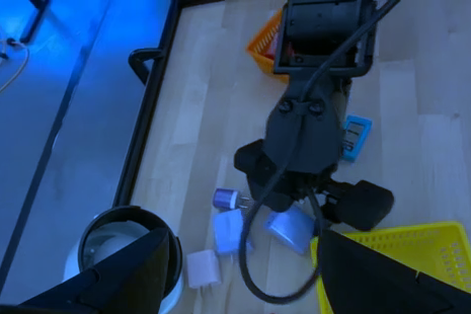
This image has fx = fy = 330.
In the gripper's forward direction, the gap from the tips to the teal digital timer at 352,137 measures 36 centimeters.
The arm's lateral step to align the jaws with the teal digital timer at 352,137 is 19 centimeters right.
